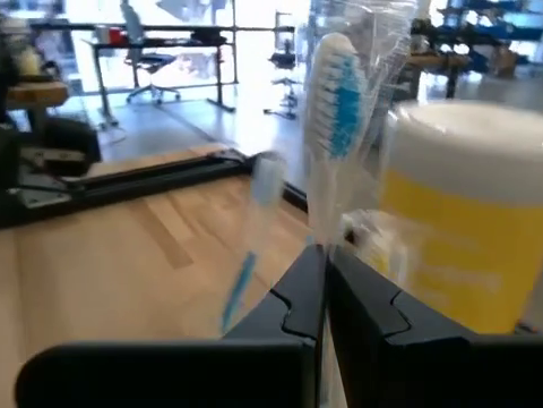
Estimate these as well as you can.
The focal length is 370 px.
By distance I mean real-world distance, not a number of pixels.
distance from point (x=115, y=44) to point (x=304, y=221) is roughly 397.8 cm
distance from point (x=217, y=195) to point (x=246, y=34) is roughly 445.0 cm
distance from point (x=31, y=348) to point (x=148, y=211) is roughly 24.2 cm
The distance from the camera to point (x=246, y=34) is 451.9 cm.
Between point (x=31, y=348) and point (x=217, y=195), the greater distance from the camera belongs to point (x=217, y=195).
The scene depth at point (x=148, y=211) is 53.6 cm.
